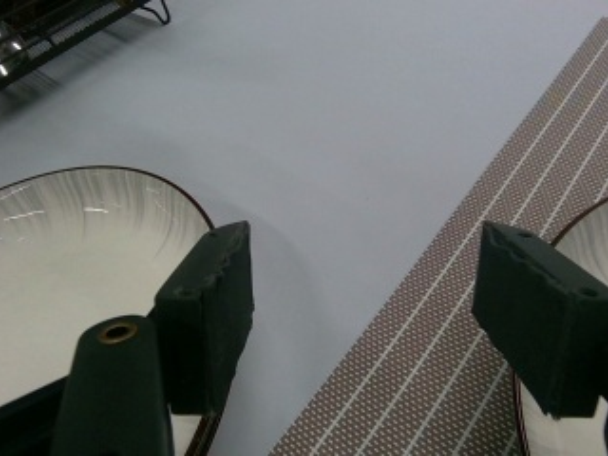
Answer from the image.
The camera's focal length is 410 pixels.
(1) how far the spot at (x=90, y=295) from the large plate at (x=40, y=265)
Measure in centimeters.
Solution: 3.5
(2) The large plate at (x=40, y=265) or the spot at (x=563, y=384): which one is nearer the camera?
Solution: spot at (x=563, y=384)
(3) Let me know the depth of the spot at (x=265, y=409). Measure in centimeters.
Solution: 15.6
